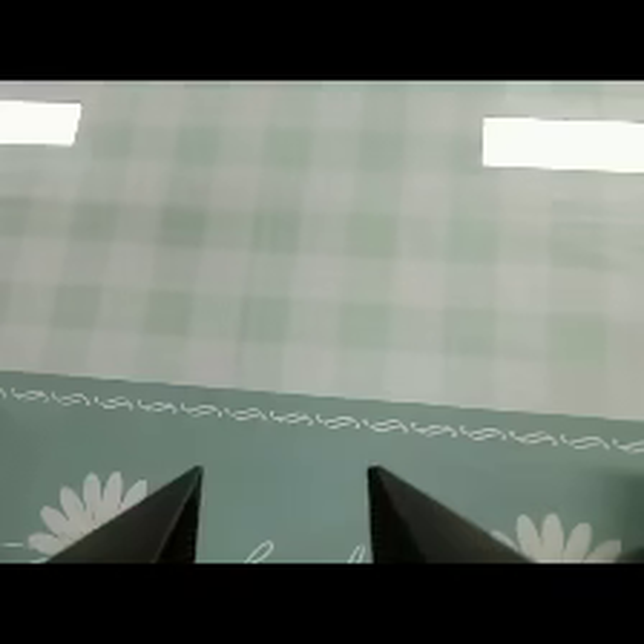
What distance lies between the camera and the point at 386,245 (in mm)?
533

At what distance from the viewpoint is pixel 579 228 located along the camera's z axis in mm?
519

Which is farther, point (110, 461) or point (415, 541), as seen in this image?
point (110, 461)

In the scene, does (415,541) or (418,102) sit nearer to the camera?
(415,541)

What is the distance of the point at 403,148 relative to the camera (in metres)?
0.56

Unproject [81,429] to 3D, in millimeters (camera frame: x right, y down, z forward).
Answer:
(-153, 56, 512)

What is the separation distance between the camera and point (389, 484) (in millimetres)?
178

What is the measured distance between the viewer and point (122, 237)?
563mm

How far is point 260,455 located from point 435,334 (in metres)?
0.16

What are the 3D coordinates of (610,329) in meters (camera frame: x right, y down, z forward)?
(0.245, -0.021, 0.490)

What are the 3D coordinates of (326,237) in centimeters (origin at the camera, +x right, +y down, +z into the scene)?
(3.8, -9.9, 54.1)

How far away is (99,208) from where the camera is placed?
574mm

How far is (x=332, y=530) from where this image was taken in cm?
46.8

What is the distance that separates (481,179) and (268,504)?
0.31m

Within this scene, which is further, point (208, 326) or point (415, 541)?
point (208, 326)

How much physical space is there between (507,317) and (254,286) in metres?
0.20

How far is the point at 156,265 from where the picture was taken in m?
0.55

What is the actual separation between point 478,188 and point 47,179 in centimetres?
37.4

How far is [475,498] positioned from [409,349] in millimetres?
119

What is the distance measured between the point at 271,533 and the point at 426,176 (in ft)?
1.03

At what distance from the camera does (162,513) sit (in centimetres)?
15.7
